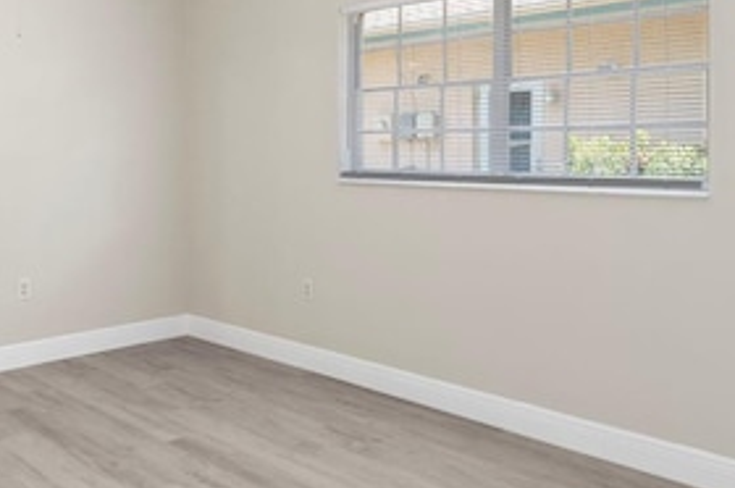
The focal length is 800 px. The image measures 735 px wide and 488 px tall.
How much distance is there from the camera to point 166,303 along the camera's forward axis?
5.64 meters

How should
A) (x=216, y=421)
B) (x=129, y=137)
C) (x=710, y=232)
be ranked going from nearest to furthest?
(x=710, y=232)
(x=216, y=421)
(x=129, y=137)

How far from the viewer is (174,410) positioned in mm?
4161

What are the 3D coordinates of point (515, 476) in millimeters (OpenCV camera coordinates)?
(580, 921, 3533)

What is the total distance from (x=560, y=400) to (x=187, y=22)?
351 centimetres

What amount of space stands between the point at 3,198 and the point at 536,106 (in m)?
3.12

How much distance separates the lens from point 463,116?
13.7ft

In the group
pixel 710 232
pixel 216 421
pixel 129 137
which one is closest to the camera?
pixel 710 232

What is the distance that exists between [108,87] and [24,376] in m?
1.89

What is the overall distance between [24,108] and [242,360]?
2.08 metres

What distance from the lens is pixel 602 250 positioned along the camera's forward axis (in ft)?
12.0

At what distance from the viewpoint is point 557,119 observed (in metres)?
3.80

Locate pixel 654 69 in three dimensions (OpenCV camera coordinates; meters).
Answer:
(1.19, -0.75, 3.47)

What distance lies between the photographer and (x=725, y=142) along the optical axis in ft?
10.8

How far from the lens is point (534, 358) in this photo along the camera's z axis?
3938 millimetres

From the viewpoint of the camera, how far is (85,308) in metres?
5.14

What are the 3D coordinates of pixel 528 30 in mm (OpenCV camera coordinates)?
(762, -1034, 3851)

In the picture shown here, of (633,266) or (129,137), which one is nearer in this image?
(633,266)

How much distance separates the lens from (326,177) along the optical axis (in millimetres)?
4779

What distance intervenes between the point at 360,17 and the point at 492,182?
1.33m

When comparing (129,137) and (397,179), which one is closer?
(397,179)

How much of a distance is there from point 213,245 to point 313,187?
1062mm
